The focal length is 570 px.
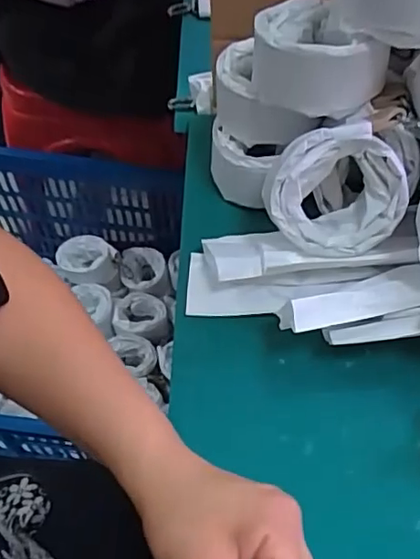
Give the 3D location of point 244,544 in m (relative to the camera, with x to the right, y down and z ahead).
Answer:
(0.016, 0.124, 0.253)

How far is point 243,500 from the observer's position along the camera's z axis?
0.872 feet

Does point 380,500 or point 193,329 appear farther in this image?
point 193,329

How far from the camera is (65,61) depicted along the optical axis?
0.925 metres

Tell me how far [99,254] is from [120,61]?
37.5 cm

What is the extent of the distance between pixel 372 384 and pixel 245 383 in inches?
3.82

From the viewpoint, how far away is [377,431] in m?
0.393

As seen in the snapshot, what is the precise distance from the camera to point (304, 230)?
0.425 m

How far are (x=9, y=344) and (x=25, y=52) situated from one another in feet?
2.414

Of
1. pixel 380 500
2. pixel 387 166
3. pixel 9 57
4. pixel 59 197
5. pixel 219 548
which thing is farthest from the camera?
pixel 59 197

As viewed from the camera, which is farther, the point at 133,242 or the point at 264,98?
the point at 133,242

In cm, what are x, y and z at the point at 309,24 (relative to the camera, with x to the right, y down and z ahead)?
(7.6, -18.9, 43.5)

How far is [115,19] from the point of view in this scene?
82.1cm

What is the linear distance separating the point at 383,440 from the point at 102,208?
811 mm

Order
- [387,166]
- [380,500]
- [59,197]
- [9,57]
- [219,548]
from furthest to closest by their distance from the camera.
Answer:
1. [59,197]
2. [9,57]
3. [387,166]
4. [380,500]
5. [219,548]

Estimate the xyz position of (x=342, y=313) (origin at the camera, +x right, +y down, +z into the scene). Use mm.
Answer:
(93, 24, 386)

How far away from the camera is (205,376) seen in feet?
1.371

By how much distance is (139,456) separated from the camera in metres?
0.299

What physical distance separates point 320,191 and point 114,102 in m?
0.604

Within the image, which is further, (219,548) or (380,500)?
(380,500)

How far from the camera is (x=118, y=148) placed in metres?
1.058

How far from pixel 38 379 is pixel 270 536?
0.160 metres

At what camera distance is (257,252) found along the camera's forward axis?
1.472ft
